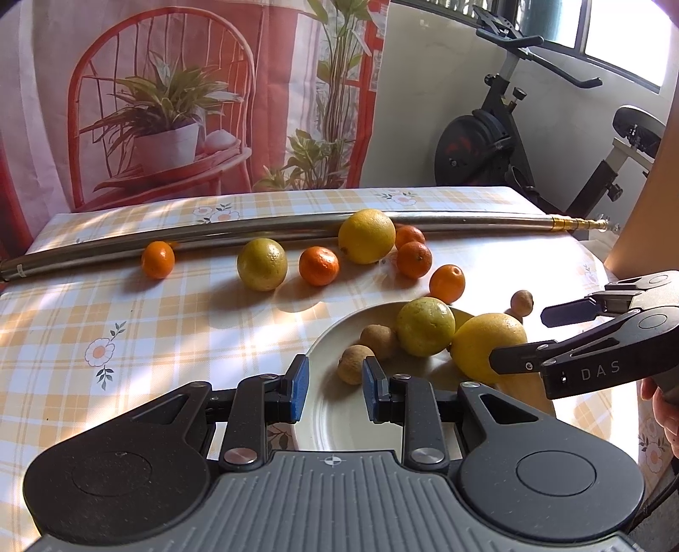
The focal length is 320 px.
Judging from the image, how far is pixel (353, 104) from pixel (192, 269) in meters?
0.803 m

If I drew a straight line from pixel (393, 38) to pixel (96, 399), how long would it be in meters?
1.540 m

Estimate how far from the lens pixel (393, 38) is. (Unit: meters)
1.063 m

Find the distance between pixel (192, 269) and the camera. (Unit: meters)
0.307 m

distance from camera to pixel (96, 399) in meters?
0.185 m

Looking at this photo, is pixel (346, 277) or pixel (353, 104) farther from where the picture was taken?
Pixel (353, 104)

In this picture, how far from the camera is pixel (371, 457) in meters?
0.060 m

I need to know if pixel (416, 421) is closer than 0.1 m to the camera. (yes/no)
Yes

